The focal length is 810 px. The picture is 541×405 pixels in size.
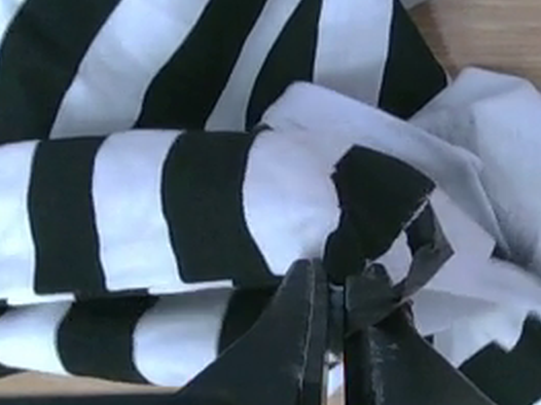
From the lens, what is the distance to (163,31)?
0.22m

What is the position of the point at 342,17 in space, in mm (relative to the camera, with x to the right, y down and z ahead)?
(20, -50, 218)

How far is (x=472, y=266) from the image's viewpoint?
0.18 m

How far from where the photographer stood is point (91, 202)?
0.19 metres

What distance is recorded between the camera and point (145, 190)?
0.19 meters

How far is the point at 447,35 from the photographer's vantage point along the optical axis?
0.738ft

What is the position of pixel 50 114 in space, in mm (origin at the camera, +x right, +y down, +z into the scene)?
(-57, -23, 219)

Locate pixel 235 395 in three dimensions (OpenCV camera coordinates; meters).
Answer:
(-0.003, 0.020, 0.085)

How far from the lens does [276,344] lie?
4.01 inches

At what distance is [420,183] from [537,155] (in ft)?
0.17

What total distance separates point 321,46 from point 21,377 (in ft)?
0.54

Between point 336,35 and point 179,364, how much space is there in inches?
3.78

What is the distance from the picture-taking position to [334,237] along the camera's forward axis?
16.3 cm

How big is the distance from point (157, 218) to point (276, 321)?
7.9 centimetres

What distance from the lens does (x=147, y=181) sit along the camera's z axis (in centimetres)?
18.7

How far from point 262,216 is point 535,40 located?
0.324 feet

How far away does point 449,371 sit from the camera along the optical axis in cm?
9.3
